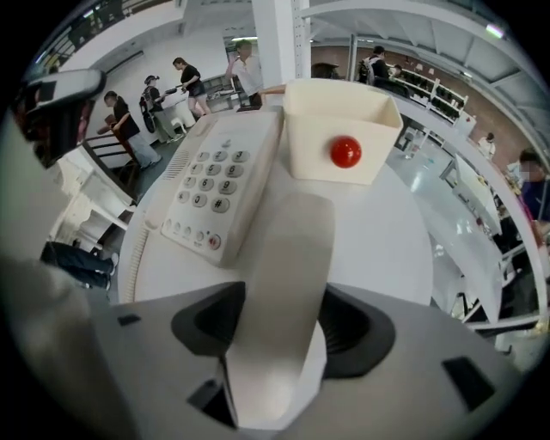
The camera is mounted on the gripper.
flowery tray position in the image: flowery tray not found
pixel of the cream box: 340,120
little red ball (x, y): 346,152
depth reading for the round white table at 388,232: 12.7 cm
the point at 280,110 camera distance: 13.9 cm
